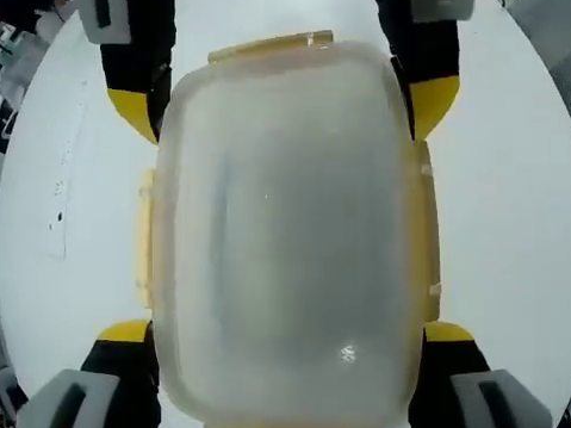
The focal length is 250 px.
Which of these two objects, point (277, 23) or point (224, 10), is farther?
point (224, 10)

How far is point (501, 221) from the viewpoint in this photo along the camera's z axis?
121 millimetres

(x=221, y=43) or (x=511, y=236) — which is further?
(x=221, y=43)

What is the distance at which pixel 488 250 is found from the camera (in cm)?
12.2

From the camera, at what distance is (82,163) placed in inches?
8.84

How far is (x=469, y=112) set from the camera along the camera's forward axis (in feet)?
0.446

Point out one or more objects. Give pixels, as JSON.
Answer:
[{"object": "white table", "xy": [64, 155]}, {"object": "container", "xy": [285, 240]}]

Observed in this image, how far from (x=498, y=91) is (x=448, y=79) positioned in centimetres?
13.5

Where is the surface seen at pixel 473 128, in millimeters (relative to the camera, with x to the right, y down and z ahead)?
(132, -60, 134)

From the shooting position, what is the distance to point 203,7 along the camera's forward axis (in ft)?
0.716

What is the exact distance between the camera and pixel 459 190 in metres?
0.132

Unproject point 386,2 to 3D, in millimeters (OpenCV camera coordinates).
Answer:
(31, -66, 53)

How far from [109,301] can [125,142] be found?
0.153 meters

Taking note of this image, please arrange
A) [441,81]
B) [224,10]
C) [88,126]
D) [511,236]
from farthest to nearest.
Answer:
[88,126] → [224,10] → [511,236] → [441,81]

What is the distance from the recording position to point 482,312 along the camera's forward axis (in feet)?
0.384

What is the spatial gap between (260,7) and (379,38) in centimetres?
12.9

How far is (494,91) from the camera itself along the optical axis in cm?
13.1

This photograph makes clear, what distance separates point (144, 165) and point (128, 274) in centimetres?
9.6
